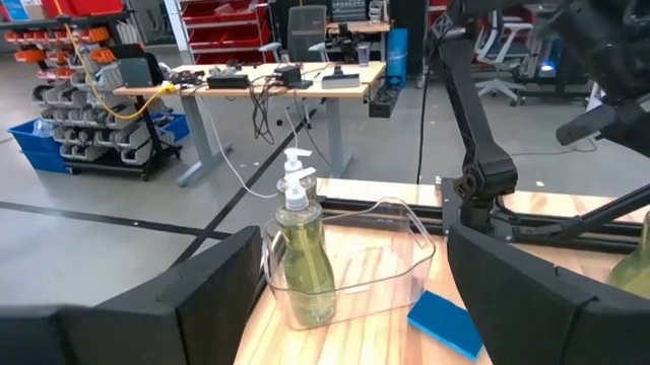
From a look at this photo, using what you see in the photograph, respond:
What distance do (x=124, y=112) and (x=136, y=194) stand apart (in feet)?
2.096

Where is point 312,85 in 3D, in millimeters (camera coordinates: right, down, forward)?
(-88, -571, 1877)

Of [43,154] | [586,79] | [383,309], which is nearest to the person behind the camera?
[383,309]

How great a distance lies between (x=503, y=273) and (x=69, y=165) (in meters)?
3.683

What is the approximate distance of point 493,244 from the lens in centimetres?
8.9

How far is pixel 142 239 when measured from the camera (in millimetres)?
2085

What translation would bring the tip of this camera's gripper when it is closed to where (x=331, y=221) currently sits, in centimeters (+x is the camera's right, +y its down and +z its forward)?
(-0.2, 5.9, 60.4)

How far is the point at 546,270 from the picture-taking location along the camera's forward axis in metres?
0.073

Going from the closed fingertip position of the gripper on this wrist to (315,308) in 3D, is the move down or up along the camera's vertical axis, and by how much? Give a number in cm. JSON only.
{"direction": "down", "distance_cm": 16.3}

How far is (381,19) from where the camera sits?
3605 mm

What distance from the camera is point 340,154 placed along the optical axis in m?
2.431

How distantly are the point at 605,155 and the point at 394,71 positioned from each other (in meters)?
2.109

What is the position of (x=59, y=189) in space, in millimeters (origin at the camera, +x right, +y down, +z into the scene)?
(-2271, 30, 2754)

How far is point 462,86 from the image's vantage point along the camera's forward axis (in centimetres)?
58.6

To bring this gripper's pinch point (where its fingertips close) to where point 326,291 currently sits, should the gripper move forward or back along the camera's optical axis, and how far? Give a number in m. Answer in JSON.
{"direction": "forward", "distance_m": 0.362}

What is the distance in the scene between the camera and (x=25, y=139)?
2897 mm

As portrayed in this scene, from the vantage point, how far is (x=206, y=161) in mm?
2808

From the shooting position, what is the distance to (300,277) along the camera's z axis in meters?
0.467

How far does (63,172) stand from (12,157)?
0.919 m

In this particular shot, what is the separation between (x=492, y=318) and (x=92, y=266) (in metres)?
2.354

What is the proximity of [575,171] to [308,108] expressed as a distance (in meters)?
2.498

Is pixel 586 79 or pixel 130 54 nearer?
pixel 130 54

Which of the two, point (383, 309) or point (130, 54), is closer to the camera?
point (383, 309)

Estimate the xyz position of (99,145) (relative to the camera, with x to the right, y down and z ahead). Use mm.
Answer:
(-1874, -329, 2670)

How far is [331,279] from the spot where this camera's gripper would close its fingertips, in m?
0.405

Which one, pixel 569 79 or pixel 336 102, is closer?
pixel 336 102

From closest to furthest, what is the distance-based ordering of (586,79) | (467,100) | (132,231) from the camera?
1. (467,100)
2. (132,231)
3. (586,79)
